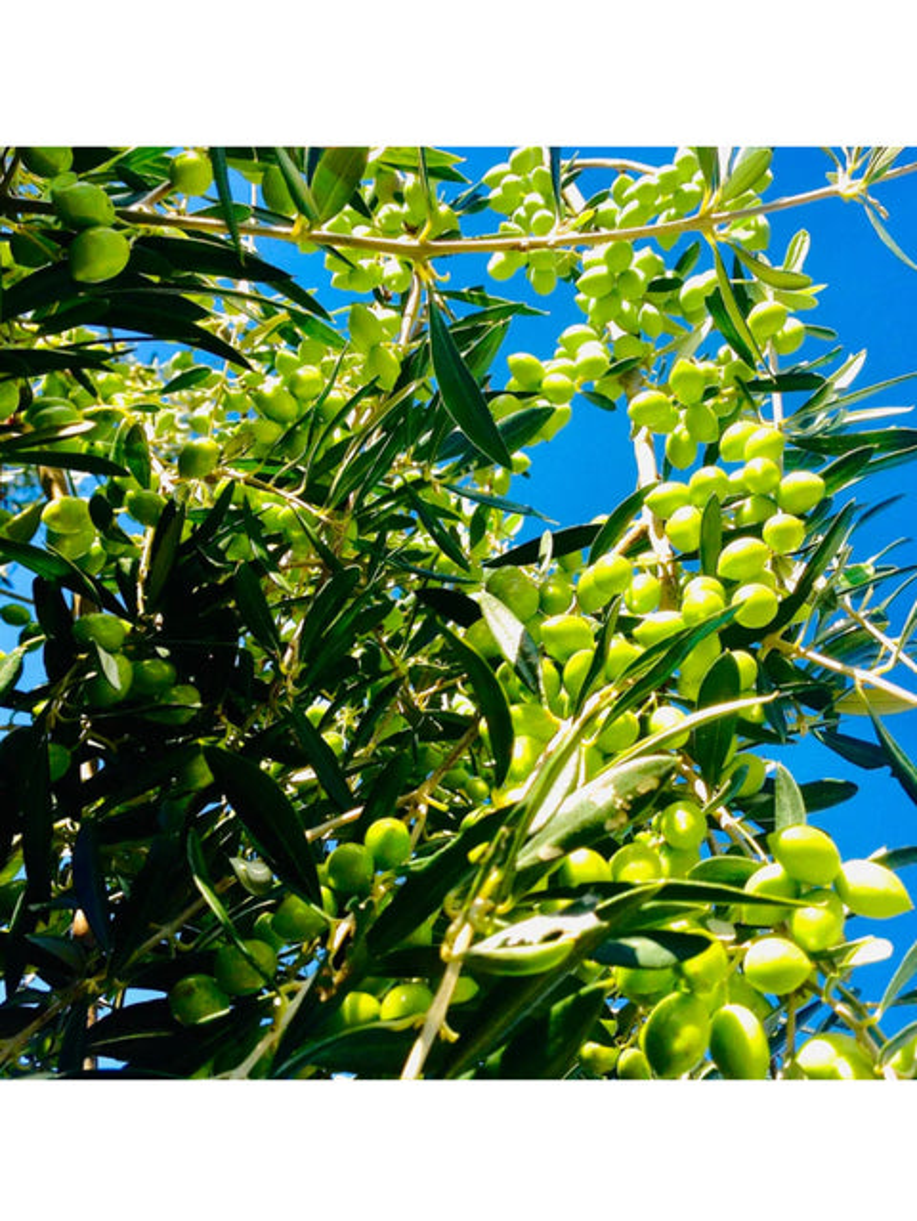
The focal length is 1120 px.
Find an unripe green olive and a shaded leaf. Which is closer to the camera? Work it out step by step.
Unripe green olive: at (677, 1034), depth ≈ 25.9 cm
Shaded leaf: at (463, 392), depth ≈ 37.0 cm
Depths: 25.9 < 37.0
Answer: unripe green olive
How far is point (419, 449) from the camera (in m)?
0.48
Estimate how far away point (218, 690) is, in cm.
42.7
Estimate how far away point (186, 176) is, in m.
0.36
